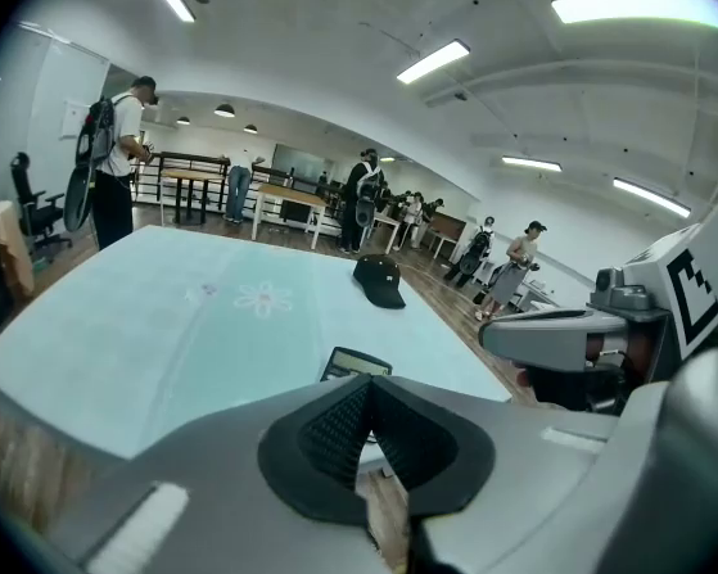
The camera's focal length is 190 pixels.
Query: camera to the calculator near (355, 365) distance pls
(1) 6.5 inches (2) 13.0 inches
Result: 2
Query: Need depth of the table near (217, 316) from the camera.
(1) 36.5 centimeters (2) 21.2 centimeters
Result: 1
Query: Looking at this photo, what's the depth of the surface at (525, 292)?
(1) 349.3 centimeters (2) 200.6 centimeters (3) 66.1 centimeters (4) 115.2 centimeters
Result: 1
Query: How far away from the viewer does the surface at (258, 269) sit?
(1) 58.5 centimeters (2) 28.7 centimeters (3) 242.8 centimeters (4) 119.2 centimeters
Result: 1
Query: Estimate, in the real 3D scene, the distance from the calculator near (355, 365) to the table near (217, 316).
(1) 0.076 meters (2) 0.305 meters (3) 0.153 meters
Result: 2
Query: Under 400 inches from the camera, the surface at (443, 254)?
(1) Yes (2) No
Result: 1
